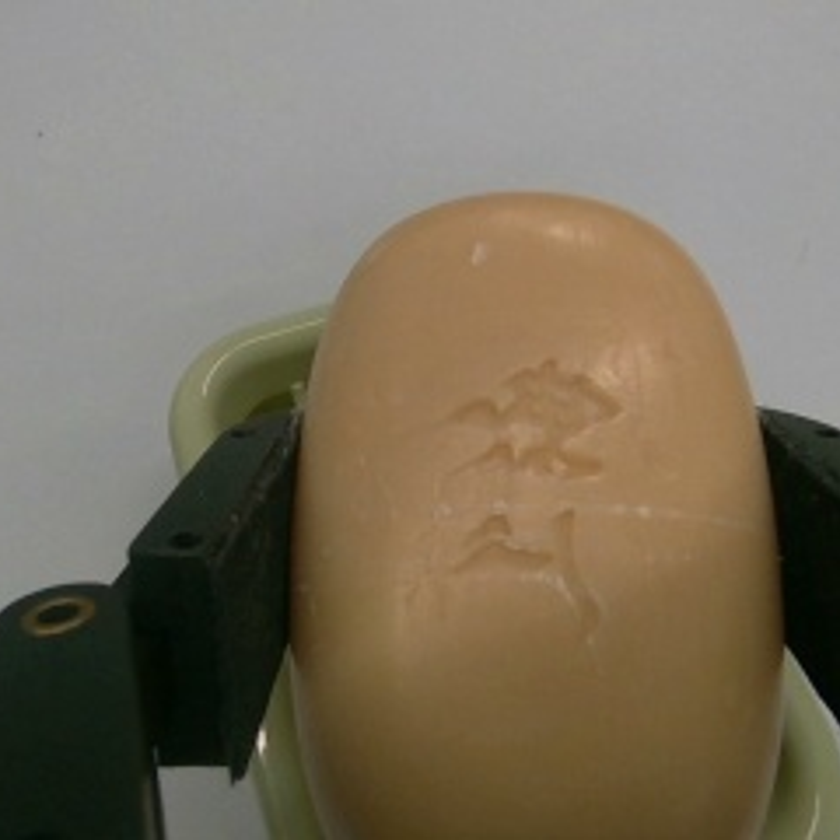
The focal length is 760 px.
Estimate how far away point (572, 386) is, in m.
0.081
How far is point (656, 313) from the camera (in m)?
0.086
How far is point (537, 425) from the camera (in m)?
0.079
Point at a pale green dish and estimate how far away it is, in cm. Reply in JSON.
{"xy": [246, 376], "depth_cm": 14.4}
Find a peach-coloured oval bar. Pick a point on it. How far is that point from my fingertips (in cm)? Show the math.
Where the fingertips would meet: pixel (509, 470), depth ~ 11.4 cm
Peach-coloured oval bar: pixel (540, 638), depth ~ 7.2 cm
Ahead = object depth - fingertip depth = 7.2 - 11.4 = -4.2 cm
Right of the fingertips ~ 0.0 cm
Down from the fingertips ~ 1.3 cm
Straight-line distance = sqrt(ahead**2 + right**2 + down**2) = sqrt((-4.2)**2 + 0.0**2 + 1.3**2) = 4.4 cm
